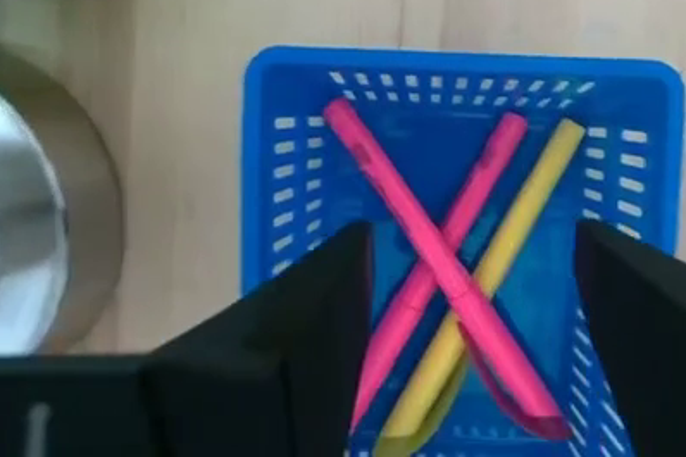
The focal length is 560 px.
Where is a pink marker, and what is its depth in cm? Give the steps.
Pixel: (480, 319)
Endpoints: (331, 103), (546, 418)
Apparent span = sqrt((546 - 331)**2 + (418 - 103)**2) = 381 px
Real span ~ 12.5 cm
Distance from the camera = focal length * real span / apparent span = 560 * 12.5 / 381 = 18.4 cm
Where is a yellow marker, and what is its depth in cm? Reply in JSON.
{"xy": [436, 364], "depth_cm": 19.2}
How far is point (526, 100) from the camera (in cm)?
17.6
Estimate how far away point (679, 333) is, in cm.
7.0
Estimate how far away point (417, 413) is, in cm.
19.3
